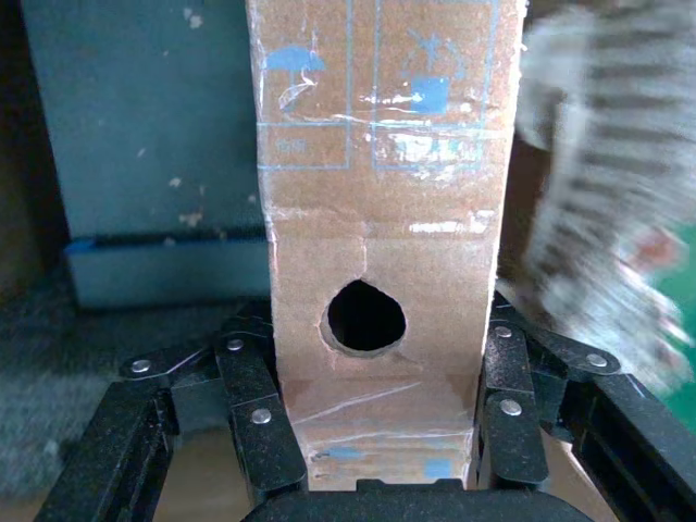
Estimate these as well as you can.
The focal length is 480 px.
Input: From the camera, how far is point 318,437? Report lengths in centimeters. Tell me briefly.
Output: From the viewpoint of this photo, point 318,437 is 12.0 cm away.
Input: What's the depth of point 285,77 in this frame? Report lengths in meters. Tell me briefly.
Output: The camera sees point 285,77 at a depth of 0.090 m.
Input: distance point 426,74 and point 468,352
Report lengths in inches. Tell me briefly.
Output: Point 426,74 and point 468,352 are 2.4 in apart.
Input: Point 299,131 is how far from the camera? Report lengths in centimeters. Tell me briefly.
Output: Seen from the camera, point 299,131 lies at a depth of 9.3 cm.
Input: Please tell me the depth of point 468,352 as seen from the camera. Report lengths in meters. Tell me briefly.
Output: Measured from the camera, point 468,352 is 0.111 m away.
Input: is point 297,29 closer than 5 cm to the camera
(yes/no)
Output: no
